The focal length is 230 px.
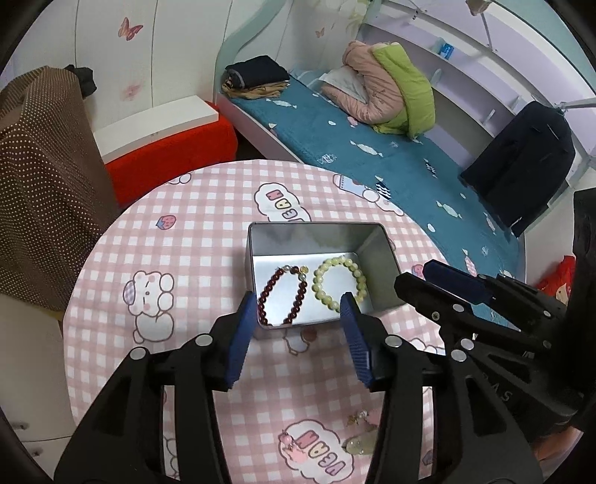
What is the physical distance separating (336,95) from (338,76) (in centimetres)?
12.7

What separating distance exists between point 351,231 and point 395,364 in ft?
0.596

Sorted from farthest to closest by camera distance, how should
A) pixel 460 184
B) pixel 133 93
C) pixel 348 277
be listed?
pixel 460 184 → pixel 133 93 → pixel 348 277

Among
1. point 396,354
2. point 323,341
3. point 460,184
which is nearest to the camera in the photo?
point 396,354

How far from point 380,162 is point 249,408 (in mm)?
1036

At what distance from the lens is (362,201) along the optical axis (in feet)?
1.146

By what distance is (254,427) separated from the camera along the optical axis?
15.6cm

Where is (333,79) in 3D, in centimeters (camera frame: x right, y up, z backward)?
(21.0, 95.5, -110.8)

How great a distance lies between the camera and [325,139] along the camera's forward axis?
0.940 metres

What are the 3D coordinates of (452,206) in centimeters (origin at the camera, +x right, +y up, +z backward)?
(77.3, 16.9, -95.3)

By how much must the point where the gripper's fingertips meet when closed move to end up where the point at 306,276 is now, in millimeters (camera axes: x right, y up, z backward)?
(8, -6, -121)

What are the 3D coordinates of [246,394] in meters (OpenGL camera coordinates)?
(-0.049, -0.144, -0.174)

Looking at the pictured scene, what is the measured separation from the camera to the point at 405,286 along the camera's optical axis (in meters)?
0.128

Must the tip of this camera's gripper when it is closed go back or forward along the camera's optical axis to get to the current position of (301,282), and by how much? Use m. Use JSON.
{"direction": "forward", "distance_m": 0.119}

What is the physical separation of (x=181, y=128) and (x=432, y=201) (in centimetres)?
119.1

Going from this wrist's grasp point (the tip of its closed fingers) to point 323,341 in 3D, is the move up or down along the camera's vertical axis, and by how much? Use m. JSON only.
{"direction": "down", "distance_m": 0.071}

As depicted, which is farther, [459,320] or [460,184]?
[460,184]

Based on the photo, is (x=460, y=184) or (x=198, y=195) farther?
(x=460, y=184)

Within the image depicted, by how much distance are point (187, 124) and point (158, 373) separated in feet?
3.549

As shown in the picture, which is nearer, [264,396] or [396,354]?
[396,354]

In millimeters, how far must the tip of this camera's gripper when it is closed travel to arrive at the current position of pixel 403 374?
80

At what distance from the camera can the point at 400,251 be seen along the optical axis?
0.316 m

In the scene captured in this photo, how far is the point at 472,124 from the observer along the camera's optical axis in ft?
3.516

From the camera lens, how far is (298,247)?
0.816 ft

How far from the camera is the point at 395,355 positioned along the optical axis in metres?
0.069

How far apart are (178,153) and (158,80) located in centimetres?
45.8

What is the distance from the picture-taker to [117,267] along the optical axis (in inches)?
7.86
